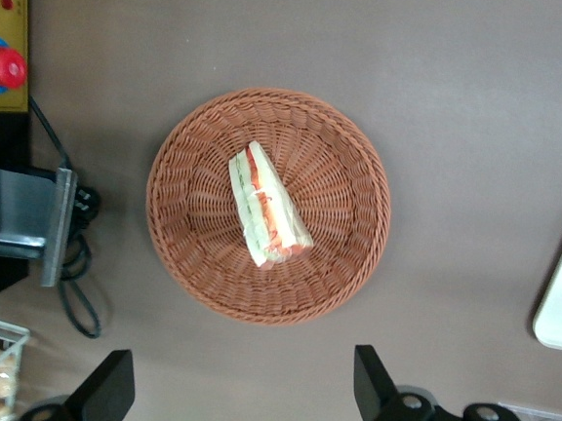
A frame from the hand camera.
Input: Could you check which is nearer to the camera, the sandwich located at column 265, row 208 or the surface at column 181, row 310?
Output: Pretty sure it's the sandwich located at column 265, row 208.
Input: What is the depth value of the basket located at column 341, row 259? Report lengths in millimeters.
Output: It's about 495 mm away.
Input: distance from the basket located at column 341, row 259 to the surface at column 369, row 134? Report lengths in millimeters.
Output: About 164 mm.
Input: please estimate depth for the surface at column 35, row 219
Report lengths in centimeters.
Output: 47.0 cm or so.
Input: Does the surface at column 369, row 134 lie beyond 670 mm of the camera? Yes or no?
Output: no
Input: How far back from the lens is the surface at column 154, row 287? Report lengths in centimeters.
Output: Roughly 55.2 cm.
